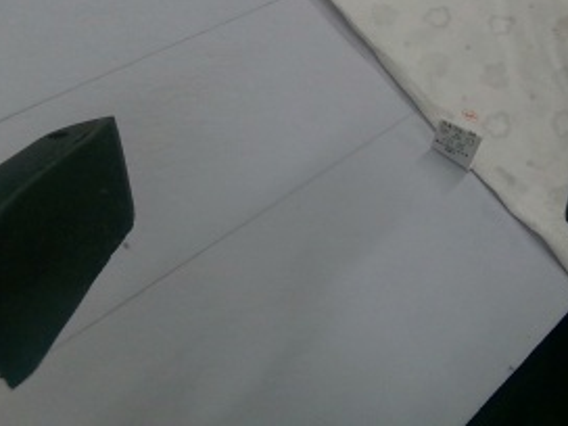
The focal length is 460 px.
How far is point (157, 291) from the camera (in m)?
0.16
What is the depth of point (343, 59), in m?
0.23
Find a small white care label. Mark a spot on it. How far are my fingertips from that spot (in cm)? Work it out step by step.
Where the fingertips would meet: at (337, 155), depth ≈ 10.8 cm
Small white care label: at (456, 140), depth ≈ 19.7 cm
Forward = object depth − fingertip depth = 19.7 − 10.8 = 8.9 cm
Right of the fingertips ≈ 5.6 cm
Down from the fingertips ≈ -1.0 cm
Total distance = √(forward² + right² + down²) = √(8.9² + 5.6² + (-1.0)²) = 10.6 cm
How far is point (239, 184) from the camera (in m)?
0.19
